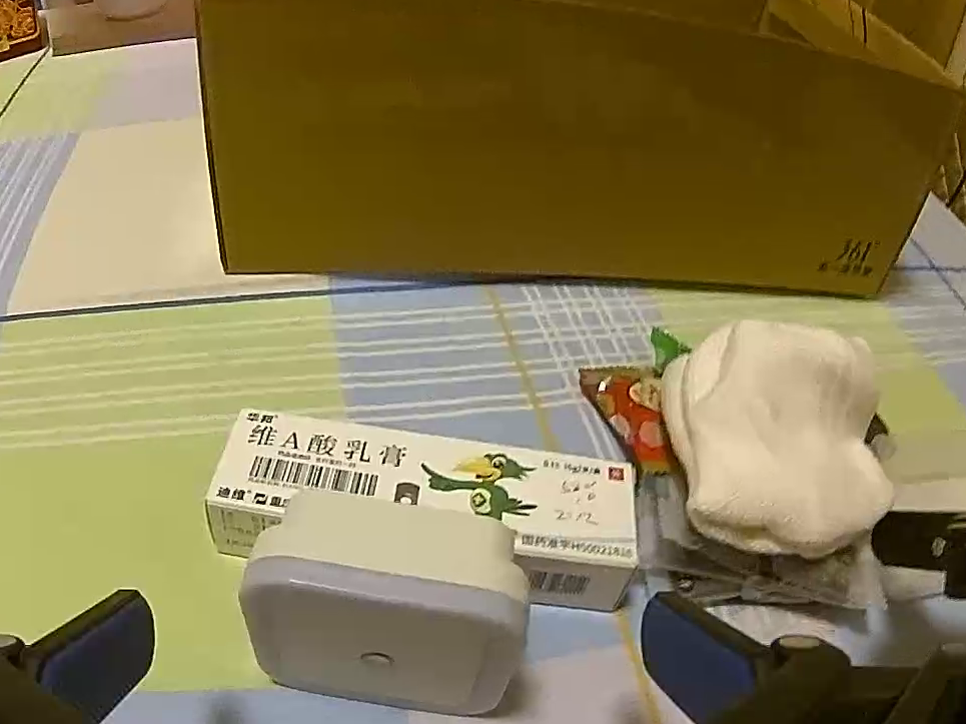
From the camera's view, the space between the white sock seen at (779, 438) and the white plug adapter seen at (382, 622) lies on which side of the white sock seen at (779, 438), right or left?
left
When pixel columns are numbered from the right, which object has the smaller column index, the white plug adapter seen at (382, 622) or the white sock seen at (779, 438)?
the white sock
